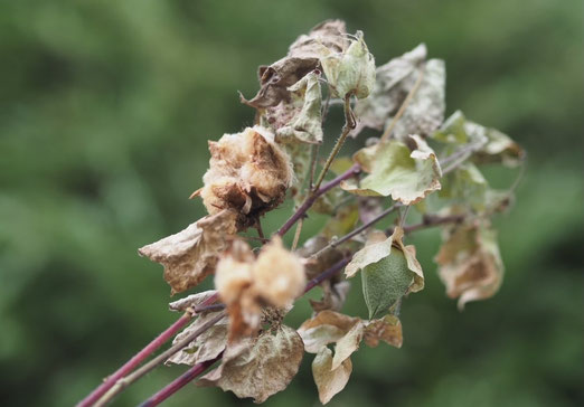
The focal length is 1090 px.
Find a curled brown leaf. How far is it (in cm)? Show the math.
Position in the image: (192, 249)
Endpoints: (165, 271), (236, 217)
Apparent size = √((236 - 165)² + (271 - 217)²) = 89 px
True size ≈ 3.4 cm
Depth = focal length · true size / apparent size = 1090 · 3.4 / 89 = 41.6 cm
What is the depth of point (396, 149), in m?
0.476
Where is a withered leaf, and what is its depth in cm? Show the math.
Position in the image: (258, 365)
Endpoints: (200, 385), (302, 344)
Apparent size = √((302 - 200)² + (385 - 344)²) = 110 px
True size ≈ 4.2 cm
Depth = focal length · true size / apparent size = 1090 · 4.2 / 110 = 41.6 cm
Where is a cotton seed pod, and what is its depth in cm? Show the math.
Position in the image: (246, 174)
Endpoints: (214, 213), (272, 134)
Apparent size = √((272 - 214)² + (213 - 134)²) = 98 px
True size ≈ 3.7 cm
Depth = focal length · true size / apparent size = 1090 · 3.7 / 98 = 41.2 cm
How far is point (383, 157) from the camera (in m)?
0.475
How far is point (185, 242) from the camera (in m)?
0.410
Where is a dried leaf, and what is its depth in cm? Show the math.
Position in the image: (298, 63)
Endpoints: (250, 105), (344, 22)
Apparent size = √((344 - 250)² + (105 - 22)²) = 125 px
True size ≈ 5.1 cm
Depth = focal length · true size / apparent size = 1090 · 5.1 / 125 = 44.5 cm
